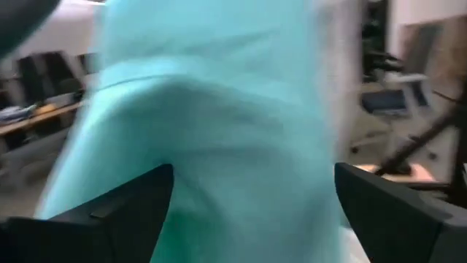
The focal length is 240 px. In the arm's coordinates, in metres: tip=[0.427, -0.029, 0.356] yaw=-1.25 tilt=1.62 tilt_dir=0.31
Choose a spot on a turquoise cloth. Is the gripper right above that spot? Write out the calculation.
Turquoise cloth: at (220, 131)
Spot straight below the gripper: (256, 175)
Error right in the picture ≈ -0.015 m
Error up in the picture ≈ 0.004 m
Picture right, in the arm's axes = (cos(yaw), sin(yaw)) = (cos(-1.25), sin(-1.25)) = (0.315, -0.949)
Picture up, in the arm's axes = (-sin(yaw), cos(yaw)) = (0.949, 0.315)
Move = error right * picture right + error up * picture up = -0.015 * (0.315, -0.949) + 0.004 * (0.949, 0.315) = (-0.001, 0.015) m
New position = tip + move = (0.427, -0.029) + (-0.001, 0.015) = (0.426, -0.014) m
Distance to move = sqrt((-0.001)^2 + 0.015^2) = 0.015 m
Lined up (within 0.02 m)? 0.015 < 0.02, so yes
